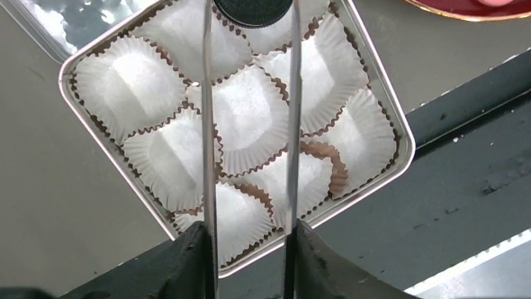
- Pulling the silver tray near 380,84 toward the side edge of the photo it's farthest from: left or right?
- Left.
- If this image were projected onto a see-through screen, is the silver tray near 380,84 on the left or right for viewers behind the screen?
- Left.
